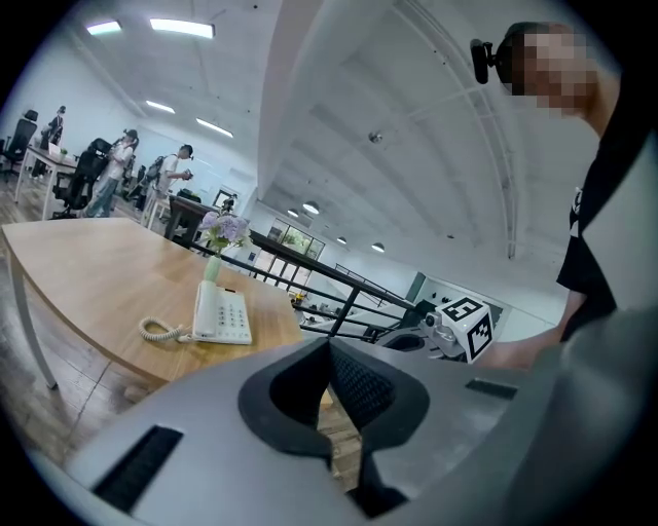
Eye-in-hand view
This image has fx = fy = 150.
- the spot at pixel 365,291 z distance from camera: 148.4 cm
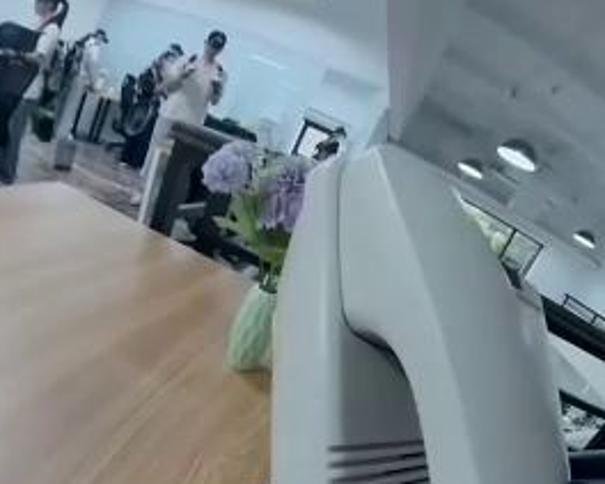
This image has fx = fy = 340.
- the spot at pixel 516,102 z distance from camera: 403.8 cm
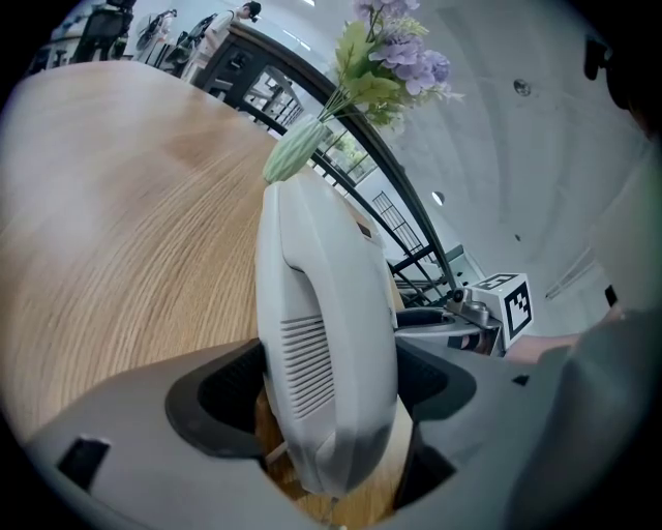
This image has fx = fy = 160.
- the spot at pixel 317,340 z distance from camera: 9.3 cm
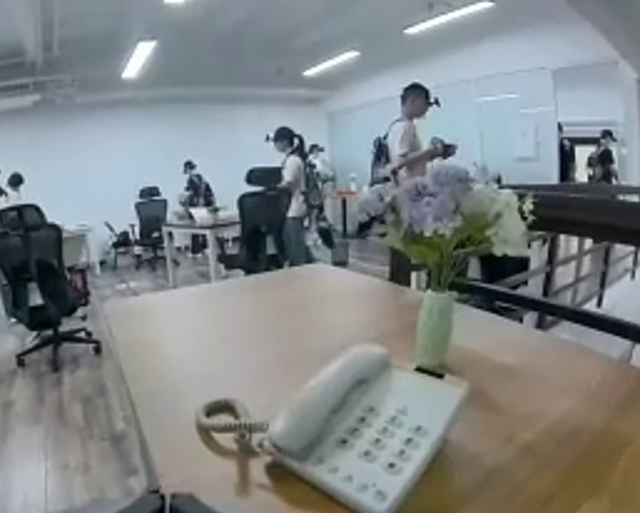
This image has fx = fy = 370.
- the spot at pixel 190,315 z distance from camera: 88.9 cm
